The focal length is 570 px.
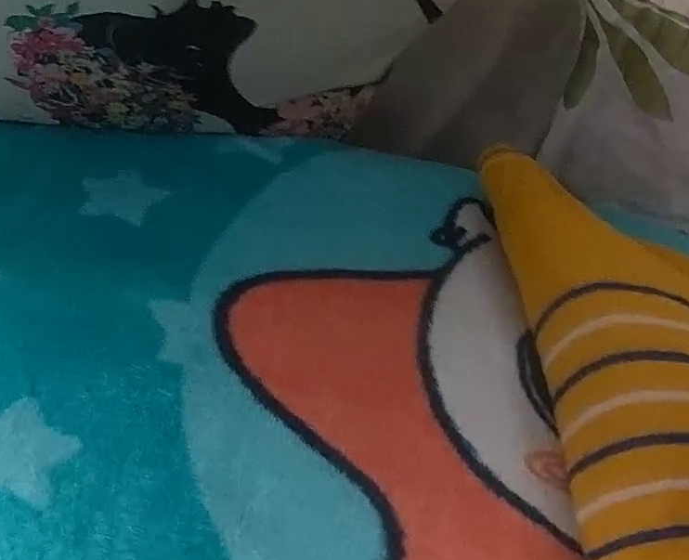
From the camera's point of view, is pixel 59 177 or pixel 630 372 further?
pixel 59 177

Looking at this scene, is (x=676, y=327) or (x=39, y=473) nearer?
(x=39, y=473)

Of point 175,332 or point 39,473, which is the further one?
point 175,332

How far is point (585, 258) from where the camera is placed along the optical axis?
26.7 cm

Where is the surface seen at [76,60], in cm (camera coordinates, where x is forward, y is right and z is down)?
(27.8, -14.5, -12.9)

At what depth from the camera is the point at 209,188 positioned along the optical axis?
1.075ft

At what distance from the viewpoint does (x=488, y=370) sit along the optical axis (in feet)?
0.908

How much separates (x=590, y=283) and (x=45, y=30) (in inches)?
11.96

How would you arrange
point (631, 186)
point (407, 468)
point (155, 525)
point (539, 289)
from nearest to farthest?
point (155, 525) → point (407, 468) → point (539, 289) → point (631, 186)

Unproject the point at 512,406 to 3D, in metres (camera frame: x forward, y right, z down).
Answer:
(0.264, 0.081, 0.059)

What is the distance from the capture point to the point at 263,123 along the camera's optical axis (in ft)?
1.149

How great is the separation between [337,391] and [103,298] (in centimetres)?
12.2

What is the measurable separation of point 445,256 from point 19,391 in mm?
235

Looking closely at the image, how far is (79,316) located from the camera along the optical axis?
25.1 cm

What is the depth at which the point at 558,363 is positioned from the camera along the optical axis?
250 millimetres

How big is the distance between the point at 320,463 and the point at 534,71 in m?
0.315

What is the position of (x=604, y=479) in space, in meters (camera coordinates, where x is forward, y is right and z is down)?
(0.205, 0.106, 0.077)

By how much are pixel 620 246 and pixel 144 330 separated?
0.242 metres

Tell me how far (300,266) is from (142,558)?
16.6 centimetres

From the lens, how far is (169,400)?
0.759 ft

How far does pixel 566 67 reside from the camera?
36.2 centimetres

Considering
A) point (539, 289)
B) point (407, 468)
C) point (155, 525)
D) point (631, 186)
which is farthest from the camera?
point (631, 186)

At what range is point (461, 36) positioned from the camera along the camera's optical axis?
0.371m
